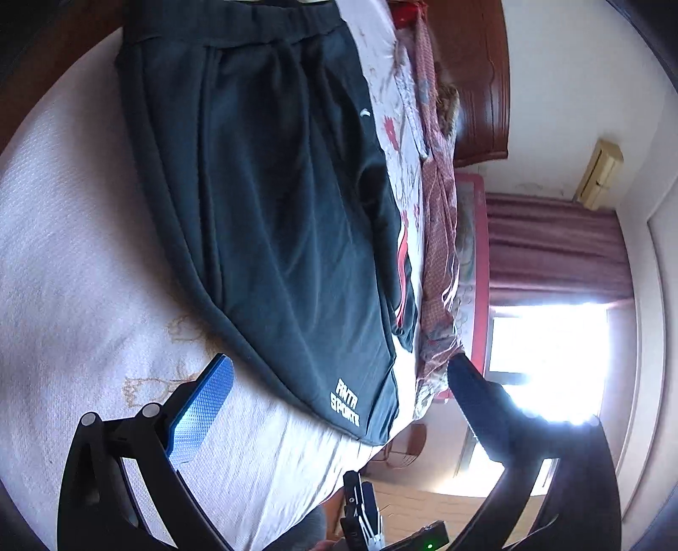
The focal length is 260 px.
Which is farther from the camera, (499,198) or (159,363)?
(499,198)

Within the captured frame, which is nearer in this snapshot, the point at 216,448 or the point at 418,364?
the point at 216,448

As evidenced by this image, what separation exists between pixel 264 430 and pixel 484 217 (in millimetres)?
2043

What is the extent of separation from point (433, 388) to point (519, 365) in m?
1.39

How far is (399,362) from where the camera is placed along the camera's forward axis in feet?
1.97

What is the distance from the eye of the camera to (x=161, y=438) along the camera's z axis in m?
0.05

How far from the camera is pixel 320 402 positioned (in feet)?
0.69

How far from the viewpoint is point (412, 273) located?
717 mm

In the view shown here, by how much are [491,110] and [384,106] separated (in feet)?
5.43

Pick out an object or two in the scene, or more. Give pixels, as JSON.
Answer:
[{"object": "pants", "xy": [276, 204]}]

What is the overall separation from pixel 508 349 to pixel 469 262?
986 mm

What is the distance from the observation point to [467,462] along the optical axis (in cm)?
169.0

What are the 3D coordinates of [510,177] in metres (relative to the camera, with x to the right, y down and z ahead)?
(1.685, -1.047, 1.996)

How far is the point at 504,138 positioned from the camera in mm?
1563

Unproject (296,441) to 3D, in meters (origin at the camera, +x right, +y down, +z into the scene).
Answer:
(-0.038, 0.141, 0.201)

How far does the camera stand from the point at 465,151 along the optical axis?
179.7 cm

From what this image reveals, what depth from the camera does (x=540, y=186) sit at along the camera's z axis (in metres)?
1.93

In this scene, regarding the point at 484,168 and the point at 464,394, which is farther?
the point at 484,168
